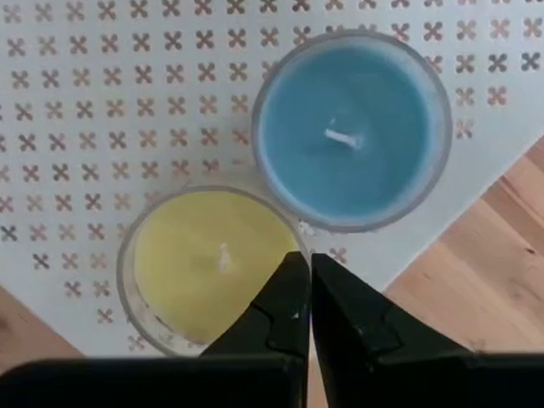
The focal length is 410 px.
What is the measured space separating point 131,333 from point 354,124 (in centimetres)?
11.8

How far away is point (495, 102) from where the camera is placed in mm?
140

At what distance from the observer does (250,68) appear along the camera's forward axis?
14.1 centimetres

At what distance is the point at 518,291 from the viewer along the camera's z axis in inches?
12.22

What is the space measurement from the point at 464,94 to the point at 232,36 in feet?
0.274

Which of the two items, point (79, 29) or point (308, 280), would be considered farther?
point (79, 29)

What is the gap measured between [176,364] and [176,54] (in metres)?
0.128

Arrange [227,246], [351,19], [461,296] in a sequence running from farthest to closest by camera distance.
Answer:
[461,296], [351,19], [227,246]

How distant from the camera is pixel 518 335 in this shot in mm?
316

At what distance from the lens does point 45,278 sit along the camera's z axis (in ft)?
0.513

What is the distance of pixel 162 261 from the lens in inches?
4.48

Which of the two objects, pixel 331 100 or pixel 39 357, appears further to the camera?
pixel 39 357

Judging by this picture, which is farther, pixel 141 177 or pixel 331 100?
pixel 141 177

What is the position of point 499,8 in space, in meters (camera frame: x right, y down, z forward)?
(0.078, -0.067, 0.135)

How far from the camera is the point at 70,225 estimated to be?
0.501 feet

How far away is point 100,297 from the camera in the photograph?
157mm

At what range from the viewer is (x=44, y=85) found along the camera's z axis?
0.145 meters

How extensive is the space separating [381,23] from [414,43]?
0.013 meters

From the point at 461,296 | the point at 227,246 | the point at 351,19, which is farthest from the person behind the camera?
the point at 461,296

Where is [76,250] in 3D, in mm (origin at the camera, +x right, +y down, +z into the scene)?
(-74, 18, 154)

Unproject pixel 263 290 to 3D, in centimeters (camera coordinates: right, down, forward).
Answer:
(-0.2, 1.7, 8.1)

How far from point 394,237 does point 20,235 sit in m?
0.141
